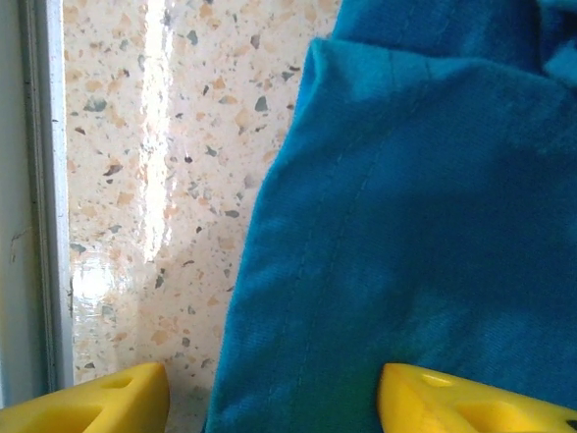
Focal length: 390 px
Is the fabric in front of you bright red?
No, it's blue.
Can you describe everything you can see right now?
A piece of fabric with stitched lines near its edge lies on a glossy, speckled surface, with some folds towards the top right. A metal strip runs along the left side, and light reflects off the surface beside it. The tips of my gripper show at the bottom of the view.
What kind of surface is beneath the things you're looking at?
A shiny, speckled terrazzo-like surface.
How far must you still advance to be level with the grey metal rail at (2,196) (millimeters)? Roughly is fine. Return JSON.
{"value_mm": 16}
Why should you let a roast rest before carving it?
Resting helps the meat hold on to its juices when you cut it.
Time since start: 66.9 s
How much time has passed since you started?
66.9 seconds.
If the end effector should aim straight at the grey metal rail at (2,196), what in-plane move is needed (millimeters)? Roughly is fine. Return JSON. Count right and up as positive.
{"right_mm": -64, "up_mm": 42}
